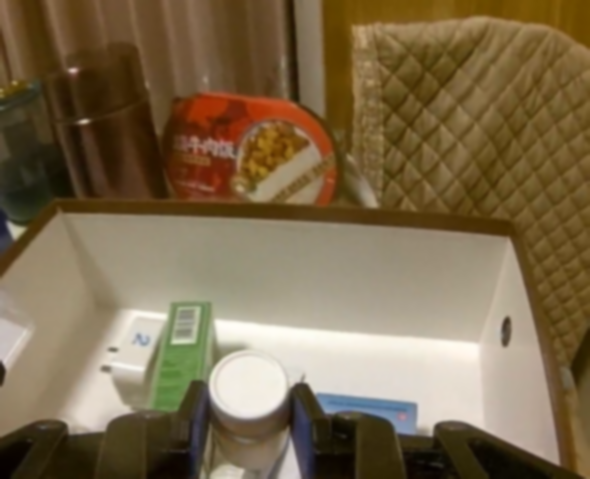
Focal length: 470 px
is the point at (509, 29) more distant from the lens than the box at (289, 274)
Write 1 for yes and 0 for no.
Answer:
1
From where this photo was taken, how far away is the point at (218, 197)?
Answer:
About 503 mm from the camera.
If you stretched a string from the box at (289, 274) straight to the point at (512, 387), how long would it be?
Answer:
That's roughly 173 mm.
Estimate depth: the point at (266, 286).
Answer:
Estimated at 353 mm.
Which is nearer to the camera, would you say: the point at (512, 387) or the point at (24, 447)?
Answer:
The point at (24, 447) is nearer the lens.
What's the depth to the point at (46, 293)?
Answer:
331 mm, roughly.
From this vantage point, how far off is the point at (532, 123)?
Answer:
Around 509 mm.
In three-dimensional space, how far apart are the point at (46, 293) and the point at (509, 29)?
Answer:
approx 532 mm
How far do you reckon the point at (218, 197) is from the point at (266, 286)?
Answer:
Approximately 180 mm.
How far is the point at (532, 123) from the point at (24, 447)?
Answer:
Somewhere around 579 mm.
